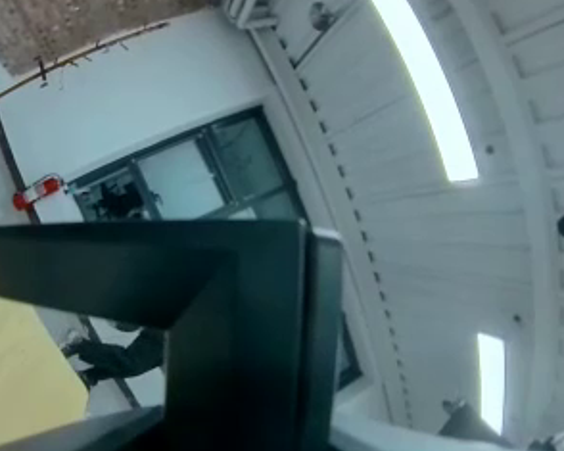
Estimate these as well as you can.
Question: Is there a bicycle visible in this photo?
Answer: No, there is no bicycle visible in this photo.

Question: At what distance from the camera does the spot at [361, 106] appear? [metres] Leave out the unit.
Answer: 2.37

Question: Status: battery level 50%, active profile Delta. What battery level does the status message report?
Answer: The status message reports a battery level of 50%.

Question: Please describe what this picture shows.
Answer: The picture shows a tilted indoor view with a dark frame-like object in the foreground, a window in a white wall behind it, and bright lights on a pale ceiling.

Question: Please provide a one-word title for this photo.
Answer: Indoors

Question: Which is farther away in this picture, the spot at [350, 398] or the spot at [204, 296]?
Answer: spot at [350, 398]

